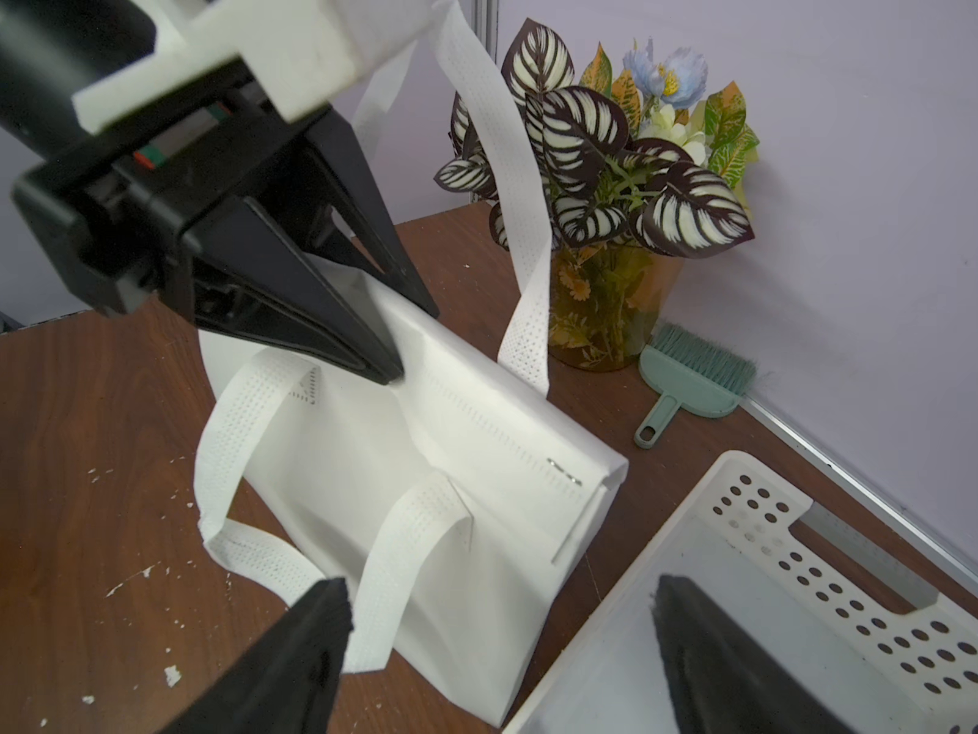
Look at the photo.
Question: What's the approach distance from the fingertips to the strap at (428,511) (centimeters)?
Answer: 5.7 centimeters.

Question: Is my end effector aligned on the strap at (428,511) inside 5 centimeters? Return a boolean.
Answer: True

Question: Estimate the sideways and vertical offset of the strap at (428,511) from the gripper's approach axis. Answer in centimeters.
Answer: Left by 2.3 centimeters, down by 2.8 centimeters.

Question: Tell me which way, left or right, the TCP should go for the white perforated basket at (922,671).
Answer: Right.

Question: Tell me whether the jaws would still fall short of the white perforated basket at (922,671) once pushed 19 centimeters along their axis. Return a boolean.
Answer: False

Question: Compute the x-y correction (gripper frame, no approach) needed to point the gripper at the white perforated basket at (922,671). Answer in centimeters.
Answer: Right by 29.8 centimeters, down by 21.1 centimeters.

